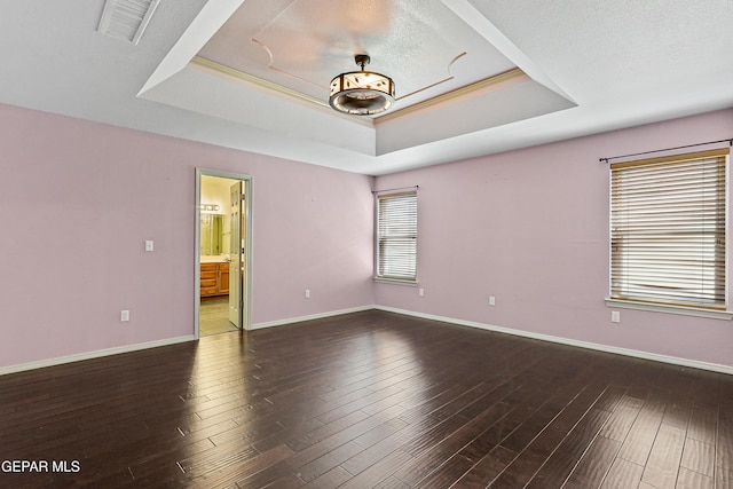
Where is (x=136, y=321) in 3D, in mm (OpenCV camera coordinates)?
(-2616, 874, 4020)

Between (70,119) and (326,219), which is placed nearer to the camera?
(70,119)

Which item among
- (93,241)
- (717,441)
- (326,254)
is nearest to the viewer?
(717,441)

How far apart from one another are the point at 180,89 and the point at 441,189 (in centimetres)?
379

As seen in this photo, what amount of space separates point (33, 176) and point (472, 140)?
15.3ft

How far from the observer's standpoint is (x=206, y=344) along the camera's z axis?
168 inches

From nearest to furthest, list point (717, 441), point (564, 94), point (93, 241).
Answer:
point (717, 441), point (564, 94), point (93, 241)

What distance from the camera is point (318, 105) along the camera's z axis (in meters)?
4.36

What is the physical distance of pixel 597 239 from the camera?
408cm

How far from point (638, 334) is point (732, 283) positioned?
0.93 meters

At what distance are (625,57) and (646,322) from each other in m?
2.75

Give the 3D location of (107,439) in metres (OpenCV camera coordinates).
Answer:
(-1.59, 1.20, 2.17)

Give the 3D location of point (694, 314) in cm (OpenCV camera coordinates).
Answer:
(322, 69, 346)

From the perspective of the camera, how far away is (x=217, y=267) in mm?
7742

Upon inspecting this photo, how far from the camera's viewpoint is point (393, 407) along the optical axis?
2.63 m

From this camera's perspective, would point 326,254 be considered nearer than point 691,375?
No

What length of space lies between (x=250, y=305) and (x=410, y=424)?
3245 mm

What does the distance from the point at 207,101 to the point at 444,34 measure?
7.68ft

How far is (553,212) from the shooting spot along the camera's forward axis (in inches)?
175

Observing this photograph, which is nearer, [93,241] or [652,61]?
[652,61]

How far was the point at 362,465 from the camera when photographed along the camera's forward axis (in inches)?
76.2

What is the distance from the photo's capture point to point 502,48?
8.33ft

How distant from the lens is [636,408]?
104 inches
